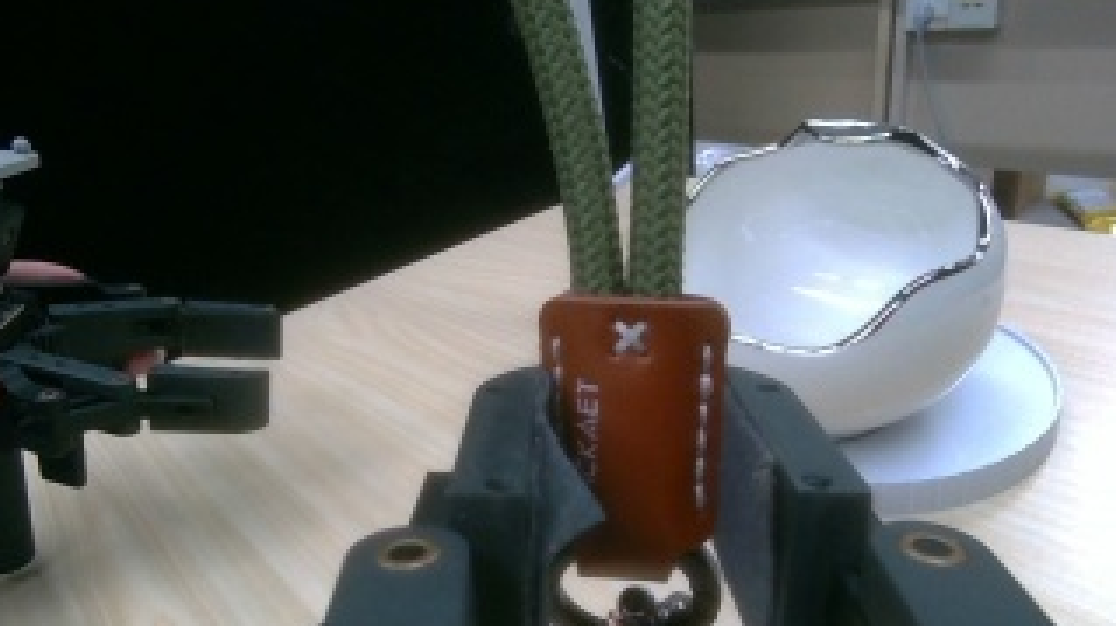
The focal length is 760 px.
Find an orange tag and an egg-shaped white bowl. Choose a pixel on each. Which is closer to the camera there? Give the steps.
Orange tag: at (634, 347), depth ≈ 8.0 cm
Egg-shaped white bowl: at (844, 246), depth ≈ 33.2 cm
Comparison: 8.0 < 33.2
Closer: orange tag
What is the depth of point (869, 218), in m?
0.321
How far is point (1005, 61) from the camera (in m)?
1.372
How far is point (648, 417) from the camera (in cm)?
8.3
